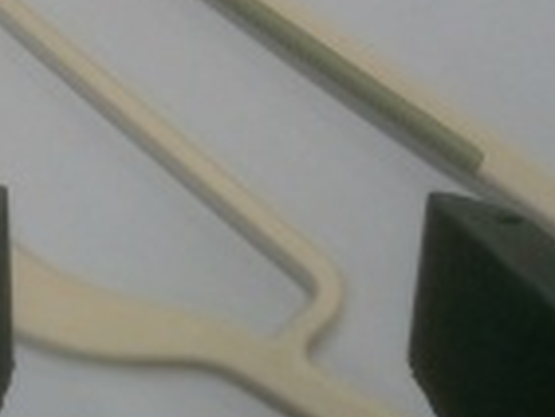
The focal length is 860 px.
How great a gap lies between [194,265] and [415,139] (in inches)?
2.68

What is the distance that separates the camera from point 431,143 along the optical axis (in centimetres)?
23.1

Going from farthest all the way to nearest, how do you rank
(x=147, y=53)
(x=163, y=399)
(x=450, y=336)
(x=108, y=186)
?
(x=147, y=53), (x=108, y=186), (x=163, y=399), (x=450, y=336)

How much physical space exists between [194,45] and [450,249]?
162 mm

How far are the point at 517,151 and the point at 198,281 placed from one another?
0.290 feet

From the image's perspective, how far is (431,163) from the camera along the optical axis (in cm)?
23.0

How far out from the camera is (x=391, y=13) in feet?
0.84

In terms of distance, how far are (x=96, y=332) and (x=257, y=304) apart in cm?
3.9

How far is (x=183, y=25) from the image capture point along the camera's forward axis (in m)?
0.25

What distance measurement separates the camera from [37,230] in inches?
8.39

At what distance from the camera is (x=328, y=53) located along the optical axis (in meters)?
0.24

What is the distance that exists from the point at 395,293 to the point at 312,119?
0.05 metres

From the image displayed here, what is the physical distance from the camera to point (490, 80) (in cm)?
24.5

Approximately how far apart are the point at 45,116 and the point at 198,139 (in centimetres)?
4.3

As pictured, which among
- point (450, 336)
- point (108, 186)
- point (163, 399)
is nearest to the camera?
point (450, 336)

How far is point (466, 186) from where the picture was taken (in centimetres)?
22.9

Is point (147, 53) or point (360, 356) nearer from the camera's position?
point (360, 356)

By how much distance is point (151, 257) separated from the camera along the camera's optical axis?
0.695ft

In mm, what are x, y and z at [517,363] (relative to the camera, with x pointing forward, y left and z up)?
(85, -22, -15)

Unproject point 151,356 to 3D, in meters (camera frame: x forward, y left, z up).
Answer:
(0.196, 0.029, -0.034)

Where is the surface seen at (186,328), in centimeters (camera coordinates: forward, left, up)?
(20.0, 2.2, -2.8)

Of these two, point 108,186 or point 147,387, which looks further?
point 108,186

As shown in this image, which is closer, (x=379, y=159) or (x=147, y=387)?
(x=147, y=387)
